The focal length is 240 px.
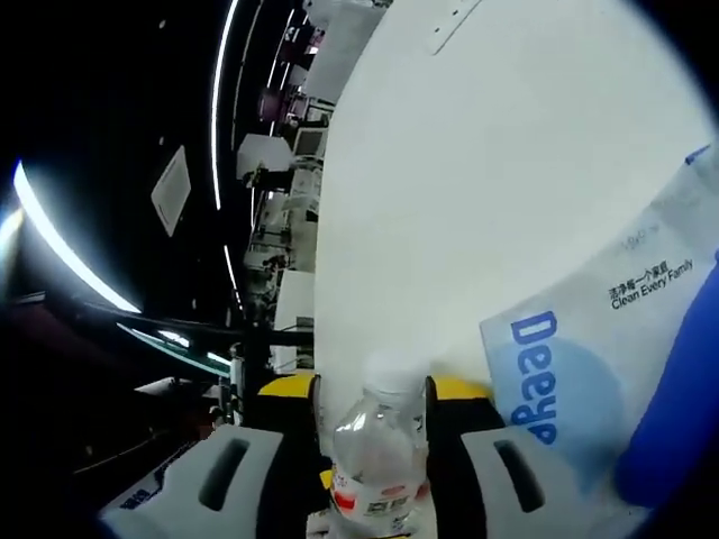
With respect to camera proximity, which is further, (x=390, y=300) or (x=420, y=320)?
(x=390, y=300)

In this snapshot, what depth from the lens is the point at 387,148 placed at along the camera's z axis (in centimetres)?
23.6

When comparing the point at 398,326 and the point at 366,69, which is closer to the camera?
the point at 398,326

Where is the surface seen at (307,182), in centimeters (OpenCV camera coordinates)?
(-82.0, -117.0, 284.9)

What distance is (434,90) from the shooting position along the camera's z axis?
157 millimetres

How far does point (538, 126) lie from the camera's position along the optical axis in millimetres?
74

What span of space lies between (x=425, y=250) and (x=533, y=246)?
3.16 inches

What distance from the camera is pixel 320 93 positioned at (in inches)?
27.70

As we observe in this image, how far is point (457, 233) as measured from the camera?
128mm

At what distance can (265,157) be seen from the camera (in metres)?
4.282

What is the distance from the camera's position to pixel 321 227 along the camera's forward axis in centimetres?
51.5

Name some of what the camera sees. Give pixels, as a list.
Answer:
- tissue pack (595, 359)
- bottle (382, 449)

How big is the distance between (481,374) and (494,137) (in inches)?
4.89

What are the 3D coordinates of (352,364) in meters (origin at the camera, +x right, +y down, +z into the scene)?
(-0.020, 0.103, 0.252)

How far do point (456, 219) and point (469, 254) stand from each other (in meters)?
0.024

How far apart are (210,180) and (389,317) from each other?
507.8cm

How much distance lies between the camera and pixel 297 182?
2837mm

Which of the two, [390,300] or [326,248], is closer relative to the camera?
[390,300]
